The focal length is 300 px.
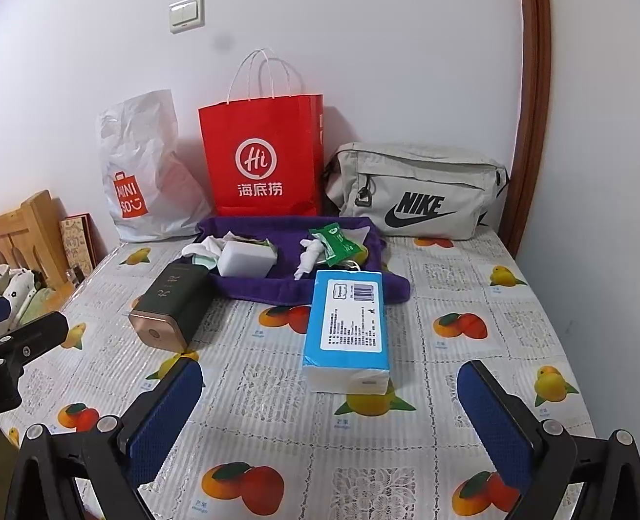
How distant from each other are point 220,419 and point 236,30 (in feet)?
2.375

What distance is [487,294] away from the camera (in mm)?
436

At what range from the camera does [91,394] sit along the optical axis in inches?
11.46

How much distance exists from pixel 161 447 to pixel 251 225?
55.7 cm

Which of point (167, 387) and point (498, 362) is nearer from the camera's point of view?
point (167, 387)

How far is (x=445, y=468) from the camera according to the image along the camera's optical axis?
22.2 cm

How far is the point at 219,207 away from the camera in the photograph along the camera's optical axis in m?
0.630

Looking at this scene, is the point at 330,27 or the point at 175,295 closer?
the point at 175,295

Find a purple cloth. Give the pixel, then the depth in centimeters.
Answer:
[270,287], 42.6 centimeters

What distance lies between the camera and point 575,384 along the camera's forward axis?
0.270 m

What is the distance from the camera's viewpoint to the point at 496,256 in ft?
1.743

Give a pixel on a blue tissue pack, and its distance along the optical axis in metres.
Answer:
[347,328], 0.319 metres

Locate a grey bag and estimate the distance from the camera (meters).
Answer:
[416, 191], 0.540 meters

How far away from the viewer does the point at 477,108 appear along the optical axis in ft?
1.845

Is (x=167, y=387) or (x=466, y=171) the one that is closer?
(x=167, y=387)

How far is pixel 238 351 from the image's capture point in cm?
37.0

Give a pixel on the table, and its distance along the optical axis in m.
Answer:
[373, 494], 0.210 m

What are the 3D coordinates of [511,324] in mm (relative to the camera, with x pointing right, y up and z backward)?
(286, -94, -377)

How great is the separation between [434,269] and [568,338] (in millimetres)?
342

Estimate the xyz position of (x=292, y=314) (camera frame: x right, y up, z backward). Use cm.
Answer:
(-3.8, -7.7, -41.9)

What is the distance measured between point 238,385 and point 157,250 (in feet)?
1.313
